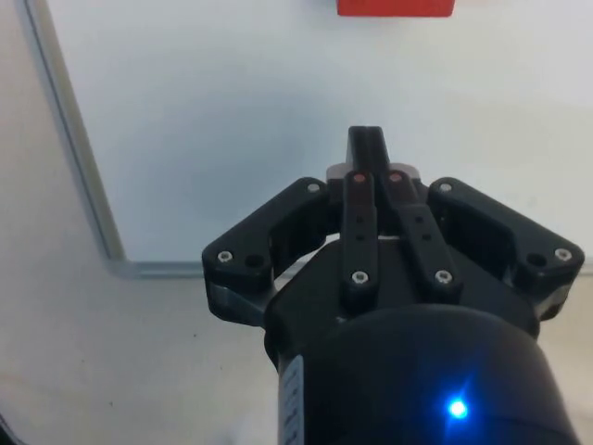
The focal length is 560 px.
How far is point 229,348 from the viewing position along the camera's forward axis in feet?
1.691

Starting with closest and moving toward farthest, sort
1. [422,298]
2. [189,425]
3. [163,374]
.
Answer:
[422,298]
[163,374]
[189,425]

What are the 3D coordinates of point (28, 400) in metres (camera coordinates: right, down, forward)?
(-0.275, 0.170, 0.578)

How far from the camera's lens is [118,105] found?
342 millimetres

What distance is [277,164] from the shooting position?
370mm

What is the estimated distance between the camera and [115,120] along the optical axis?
348 millimetres

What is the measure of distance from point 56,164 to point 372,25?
8.68 inches

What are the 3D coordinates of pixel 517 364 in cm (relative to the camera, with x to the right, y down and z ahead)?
(4.3, 2.6, 11.0)

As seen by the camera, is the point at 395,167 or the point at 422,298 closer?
the point at 422,298

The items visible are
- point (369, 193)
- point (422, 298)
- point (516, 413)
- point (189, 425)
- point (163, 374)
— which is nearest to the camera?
point (516, 413)

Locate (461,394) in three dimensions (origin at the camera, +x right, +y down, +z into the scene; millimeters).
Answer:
(29, 29, 102)

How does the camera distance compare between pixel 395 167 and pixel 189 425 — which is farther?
pixel 189 425

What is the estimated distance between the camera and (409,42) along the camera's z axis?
311 mm

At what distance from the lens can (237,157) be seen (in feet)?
1.203

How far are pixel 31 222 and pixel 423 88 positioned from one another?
288 mm

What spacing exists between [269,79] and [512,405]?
26.2 cm

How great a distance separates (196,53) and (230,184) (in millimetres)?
95

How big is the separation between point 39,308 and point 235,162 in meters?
0.233

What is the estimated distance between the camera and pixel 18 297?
1.528 feet

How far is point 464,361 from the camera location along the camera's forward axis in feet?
0.353

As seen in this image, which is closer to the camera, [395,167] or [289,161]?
[395,167]

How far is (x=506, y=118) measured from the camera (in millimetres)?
344

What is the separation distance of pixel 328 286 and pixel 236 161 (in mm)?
239
